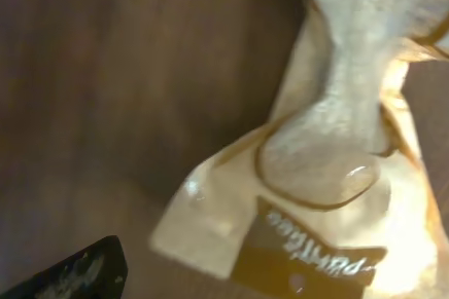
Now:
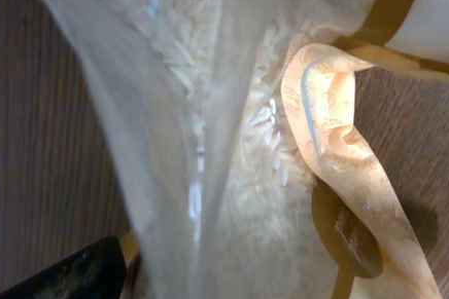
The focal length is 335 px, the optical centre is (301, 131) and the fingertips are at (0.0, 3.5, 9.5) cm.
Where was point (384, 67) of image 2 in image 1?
[436, 59]
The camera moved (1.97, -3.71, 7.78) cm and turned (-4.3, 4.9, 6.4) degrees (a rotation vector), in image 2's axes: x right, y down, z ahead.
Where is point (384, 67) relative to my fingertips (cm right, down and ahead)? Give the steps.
Same point in image 1: (436, 59)
Lens distortion: small
Without the rotation = (436, 59) rotated by (4.3, -4.9, -6.4) degrees = (396, 22)
Parallax in y = 22 - 67 = -45 px
Pixels from centre = 22 - 131 = -109 px
Depth = (focal length * move down - pixels from centre * move ahead) / parallax = (335 * (-3.71) - (-109) * 7.78) / (-45) = (-1242.85 - (-848.02)) / (-45) = -394.83 / (-45) = 8.8 cm
Right of the camera = (x - centre x) * depth / focal length = (384 - 301) * 8.8 / 335 = 2.2 cm
Down from the camera = (y - centre y) * depth / focal length = (67 - 131) * 8.8 / 335 = -1.7 cm
Offset = (right, down, depth) - fingertips = (2.2, -1.7, 8.8) - (0.0, 3.5, 9.5) = (2.2, -5.2, -0.7) cm
Is that point where the fingertips would close? no
